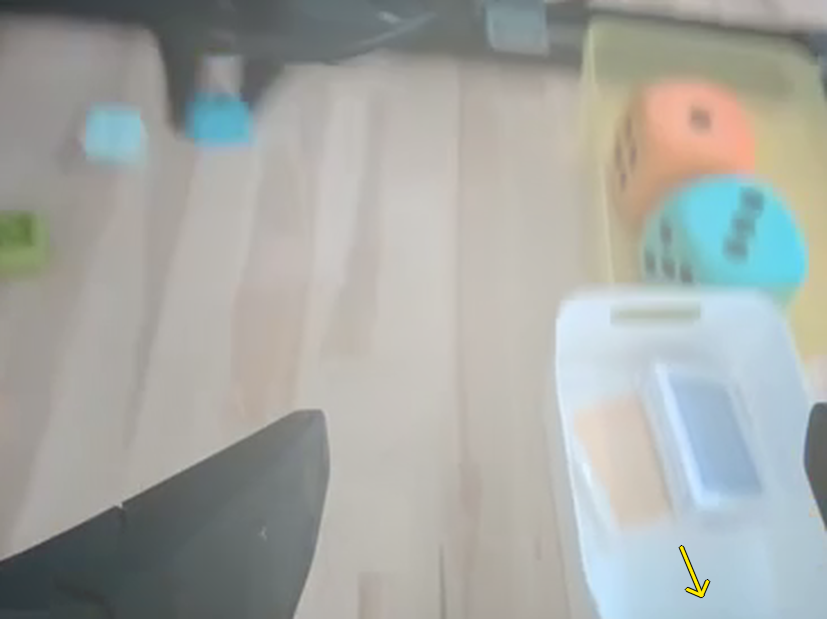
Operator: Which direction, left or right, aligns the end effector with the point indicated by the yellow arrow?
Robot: right
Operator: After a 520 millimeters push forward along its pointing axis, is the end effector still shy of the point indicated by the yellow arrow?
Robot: No
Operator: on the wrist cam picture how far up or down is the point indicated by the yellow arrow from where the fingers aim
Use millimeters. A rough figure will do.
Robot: 235 down
